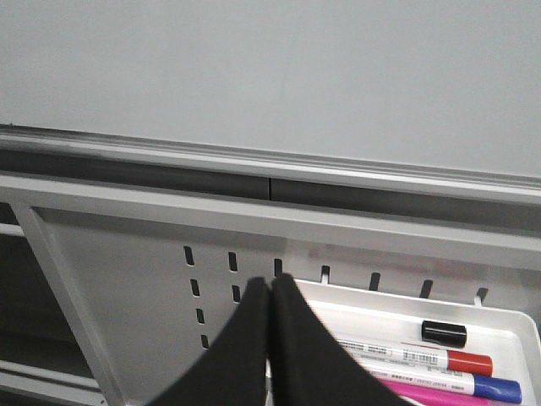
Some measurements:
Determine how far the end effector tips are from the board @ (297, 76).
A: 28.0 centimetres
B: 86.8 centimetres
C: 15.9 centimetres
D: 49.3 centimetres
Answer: C: 15.9 centimetres
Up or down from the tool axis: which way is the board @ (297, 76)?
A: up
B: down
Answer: A: up
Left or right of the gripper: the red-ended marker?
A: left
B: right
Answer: B: right
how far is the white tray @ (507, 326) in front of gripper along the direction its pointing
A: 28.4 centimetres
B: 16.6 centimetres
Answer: B: 16.6 centimetres
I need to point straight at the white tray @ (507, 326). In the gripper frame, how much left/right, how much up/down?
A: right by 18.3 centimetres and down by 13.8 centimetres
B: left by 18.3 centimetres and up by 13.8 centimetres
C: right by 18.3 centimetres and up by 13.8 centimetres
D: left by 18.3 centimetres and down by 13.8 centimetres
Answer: A: right by 18.3 centimetres and down by 13.8 centimetres
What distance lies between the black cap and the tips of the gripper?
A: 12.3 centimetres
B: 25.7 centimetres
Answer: B: 25.7 centimetres
